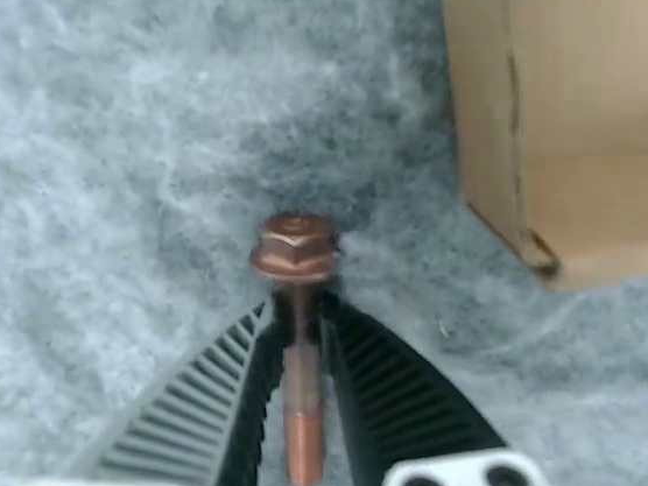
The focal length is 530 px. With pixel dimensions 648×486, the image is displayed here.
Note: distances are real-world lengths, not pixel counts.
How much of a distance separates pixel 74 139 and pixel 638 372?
145mm

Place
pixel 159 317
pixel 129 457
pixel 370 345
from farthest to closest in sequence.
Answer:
pixel 159 317 → pixel 370 345 → pixel 129 457

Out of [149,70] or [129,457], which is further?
[149,70]

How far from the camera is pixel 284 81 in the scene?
110 mm

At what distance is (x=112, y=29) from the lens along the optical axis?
0.353 feet

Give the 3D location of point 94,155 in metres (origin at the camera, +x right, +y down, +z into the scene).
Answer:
(-0.049, -0.019, 0.115)

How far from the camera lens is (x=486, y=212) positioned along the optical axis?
10.1 cm

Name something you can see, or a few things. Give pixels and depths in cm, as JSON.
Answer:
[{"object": "copper bolt", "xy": [294, 249], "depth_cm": 10.9}, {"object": "cardboard box", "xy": [572, 122], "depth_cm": 11.1}]

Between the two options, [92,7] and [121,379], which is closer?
[92,7]

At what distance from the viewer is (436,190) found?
11.8cm

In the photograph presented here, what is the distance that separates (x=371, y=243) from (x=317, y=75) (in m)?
0.039

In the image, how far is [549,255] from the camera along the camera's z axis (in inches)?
3.24

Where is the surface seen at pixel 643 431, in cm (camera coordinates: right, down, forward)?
(8.5, 5.0, 13.7)

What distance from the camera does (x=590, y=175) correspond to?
103 millimetres

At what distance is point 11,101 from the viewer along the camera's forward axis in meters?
0.112

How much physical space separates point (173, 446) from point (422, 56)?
0.087m

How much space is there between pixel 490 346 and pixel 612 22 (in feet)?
0.250

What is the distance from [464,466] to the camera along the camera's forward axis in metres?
0.075
